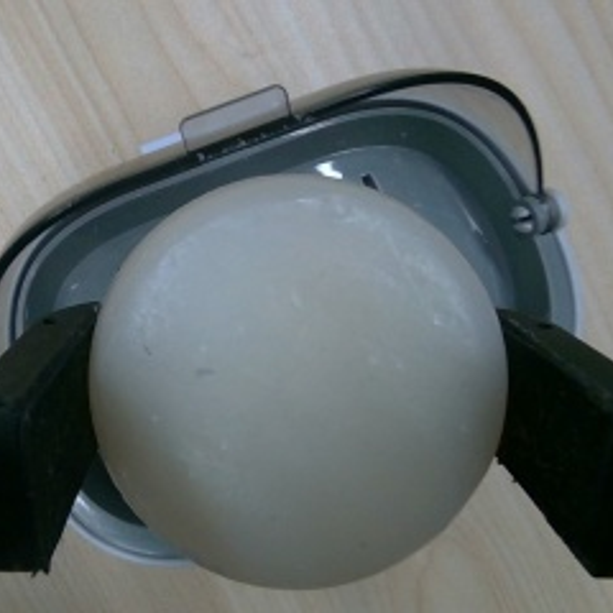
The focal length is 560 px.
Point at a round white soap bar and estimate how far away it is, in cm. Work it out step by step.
Location: (297, 363)
Opposite edges: (90, 381), (504, 381)
Apparent span = 504 - 90 = 414 px
Real span: about 6.3 cm
Depth = focal length * real span / apparent span = 560 * 6.3 / 414 = 8.5 cm
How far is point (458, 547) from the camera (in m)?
0.180
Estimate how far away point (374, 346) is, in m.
0.078
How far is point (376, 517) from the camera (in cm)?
8.0
